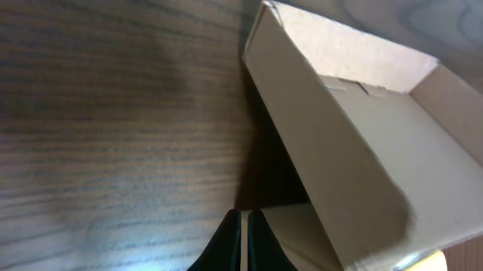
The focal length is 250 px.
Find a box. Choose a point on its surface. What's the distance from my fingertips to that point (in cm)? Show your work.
Where the fingertips would meet: pixel (241, 222), depth ≈ 9.5 cm
Box: pixel (376, 113), depth ≈ 19.1 cm
Ahead = object depth - fingertip depth = 19.1 - 9.5 = 9.6 cm
Right of the fingertips ≈ 10.5 cm
Down from the fingertips ≈ -5.2 cm
Distance = sqrt(ahead^2 + right^2 + down^2) = sqrt(9.6^2 + 10.5^2 + (-5.2)^2) = 15.1 cm
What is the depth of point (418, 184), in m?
0.146
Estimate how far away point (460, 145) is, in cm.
21.3
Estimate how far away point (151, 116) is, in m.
0.146
